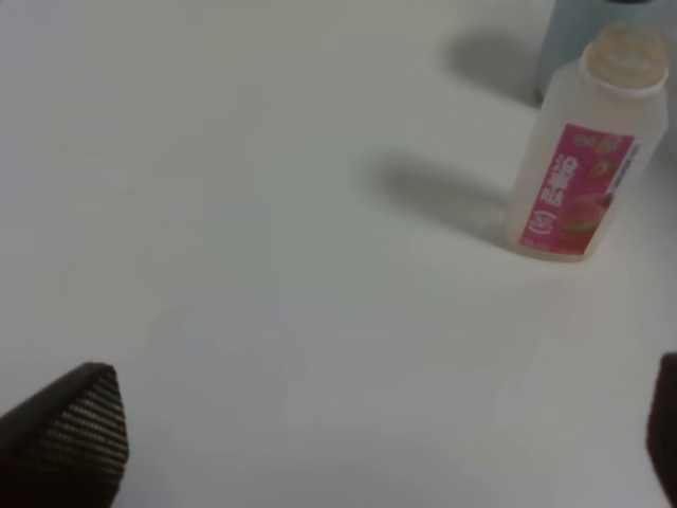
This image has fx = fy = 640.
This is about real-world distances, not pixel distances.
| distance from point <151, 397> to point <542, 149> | 9.5 in |
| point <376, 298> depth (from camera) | 14.6 in |
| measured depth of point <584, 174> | 13.3 in |
